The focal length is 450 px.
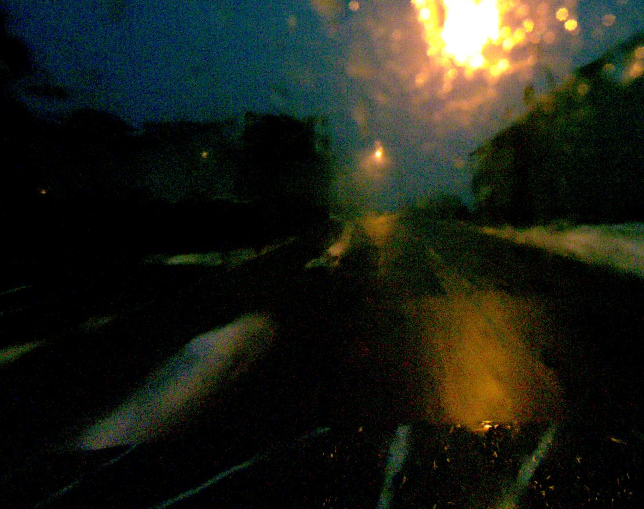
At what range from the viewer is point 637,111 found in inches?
943

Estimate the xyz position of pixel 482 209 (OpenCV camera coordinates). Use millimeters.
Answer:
(13563, -3684, 35395)

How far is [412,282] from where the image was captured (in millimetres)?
8984

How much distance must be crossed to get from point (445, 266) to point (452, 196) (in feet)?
154

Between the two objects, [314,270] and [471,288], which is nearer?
[471,288]

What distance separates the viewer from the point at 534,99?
105 ft

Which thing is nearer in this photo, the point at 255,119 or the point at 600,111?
the point at 255,119

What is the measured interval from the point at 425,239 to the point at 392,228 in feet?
27.0

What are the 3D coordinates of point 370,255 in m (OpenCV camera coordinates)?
(1.55, 0.03, 13.46)

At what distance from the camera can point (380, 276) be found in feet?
32.8

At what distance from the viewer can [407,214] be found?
54.3 m

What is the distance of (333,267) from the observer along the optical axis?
34.3 feet

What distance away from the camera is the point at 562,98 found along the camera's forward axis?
24.0m

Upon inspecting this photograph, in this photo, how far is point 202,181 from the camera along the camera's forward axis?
34992 millimetres

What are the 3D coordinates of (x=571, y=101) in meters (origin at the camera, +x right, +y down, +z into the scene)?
(15.51, -9.36, 24.53)

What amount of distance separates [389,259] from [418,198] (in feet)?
161

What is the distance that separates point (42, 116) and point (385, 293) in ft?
107

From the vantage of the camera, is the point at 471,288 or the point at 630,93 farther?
the point at 630,93

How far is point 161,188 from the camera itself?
107 ft

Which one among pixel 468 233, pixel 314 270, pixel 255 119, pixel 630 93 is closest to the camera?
pixel 314 270

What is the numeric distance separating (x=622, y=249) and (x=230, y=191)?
113 feet

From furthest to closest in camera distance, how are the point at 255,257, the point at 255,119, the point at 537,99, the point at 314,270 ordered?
the point at 537,99
the point at 255,119
the point at 255,257
the point at 314,270

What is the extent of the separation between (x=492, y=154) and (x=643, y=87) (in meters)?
11.2
